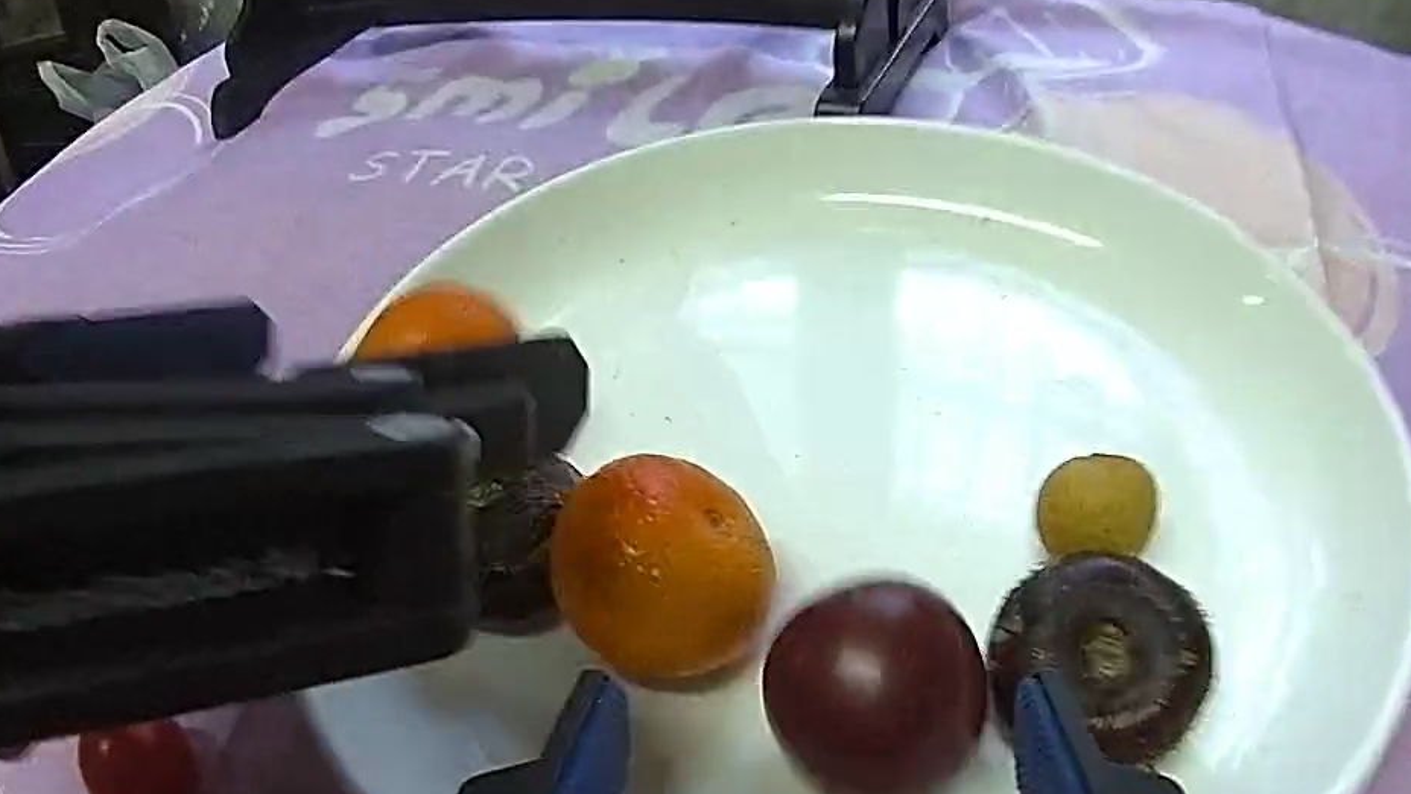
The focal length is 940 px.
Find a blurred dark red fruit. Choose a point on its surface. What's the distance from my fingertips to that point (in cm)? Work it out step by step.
Where the fingertips would meet: at (832, 714), depth: about 12.9 cm
Blurred dark red fruit: at (873, 689), depth: about 14.2 cm
Forward = object depth - fingertip depth = 14.2 - 12.9 = 1.3 cm
Right of the fingertips: about 0.6 cm
Down from the fingertips: about 0.0 cm
Straight-line distance = sqrt(forward^2 + right^2 + down^2) = sqrt(1.3^2 + 0.6^2 + 0.0^2) = 1.4 cm
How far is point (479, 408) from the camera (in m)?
0.112
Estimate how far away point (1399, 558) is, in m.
0.168
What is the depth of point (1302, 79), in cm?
34.8
